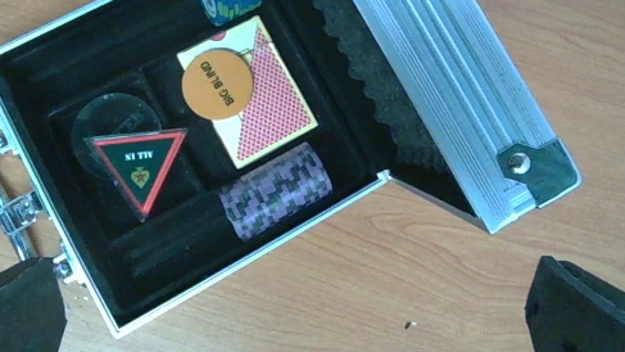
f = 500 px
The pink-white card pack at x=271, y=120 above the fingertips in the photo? Yes
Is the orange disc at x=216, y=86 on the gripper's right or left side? Left
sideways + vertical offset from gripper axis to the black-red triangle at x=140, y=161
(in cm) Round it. Left: 11 centimeters / down: 11 centimeters
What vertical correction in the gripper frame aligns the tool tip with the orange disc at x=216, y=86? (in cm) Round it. Down: 7 centimeters
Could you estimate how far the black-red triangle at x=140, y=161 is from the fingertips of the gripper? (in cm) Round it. 27 centimeters
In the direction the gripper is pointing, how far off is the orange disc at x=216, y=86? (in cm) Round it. 25 centimeters
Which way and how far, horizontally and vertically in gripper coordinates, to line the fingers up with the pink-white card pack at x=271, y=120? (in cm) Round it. Left: 2 centimeters / down: 9 centimeters
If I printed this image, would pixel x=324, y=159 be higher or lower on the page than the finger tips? Higher
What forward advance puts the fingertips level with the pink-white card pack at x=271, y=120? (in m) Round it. 0.24 meters
